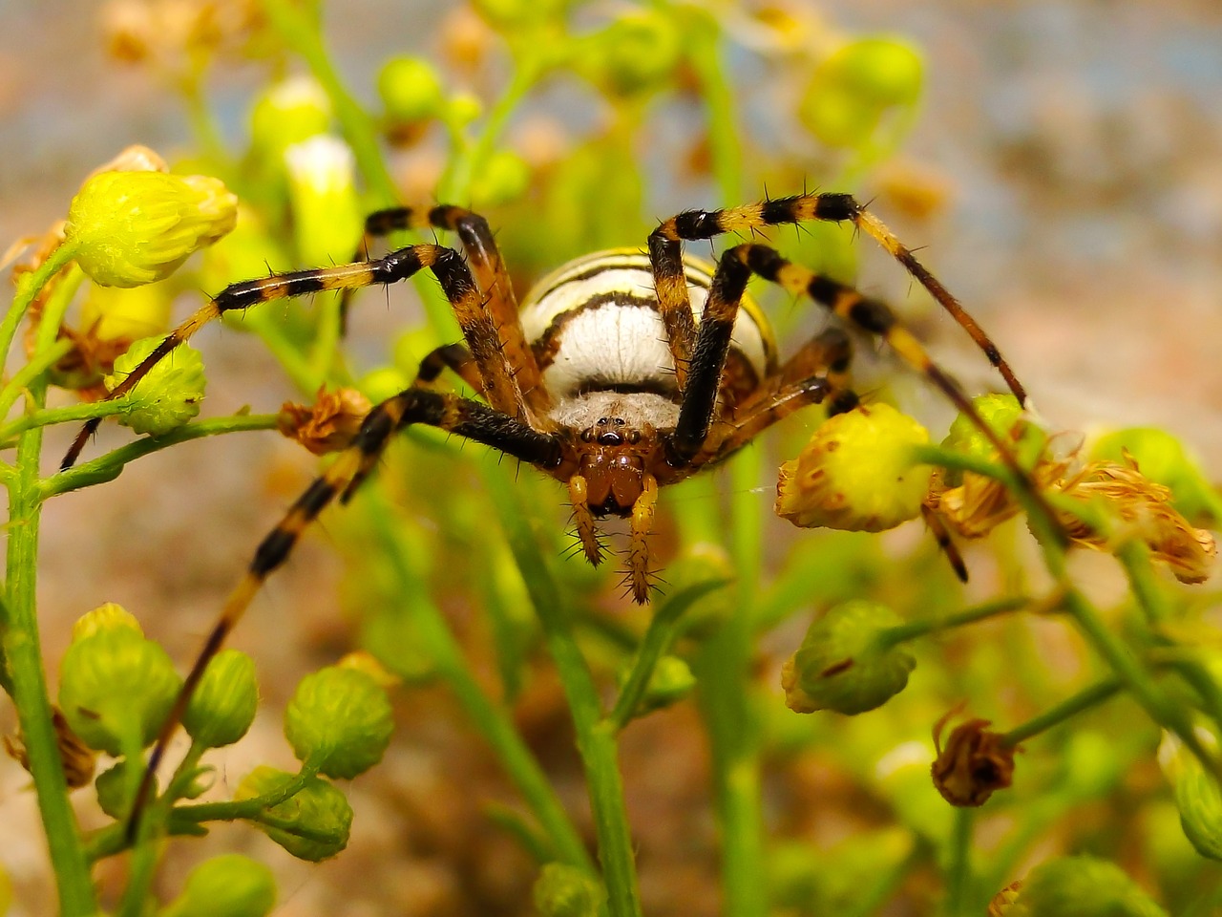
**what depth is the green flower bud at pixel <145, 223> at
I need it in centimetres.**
Its depth is about 6cm.

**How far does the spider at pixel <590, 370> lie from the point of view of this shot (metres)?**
The spider at pixel <590, 370> sits about 0.08m away.

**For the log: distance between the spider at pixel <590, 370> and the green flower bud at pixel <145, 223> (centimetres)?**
About 2cm, straight-line.

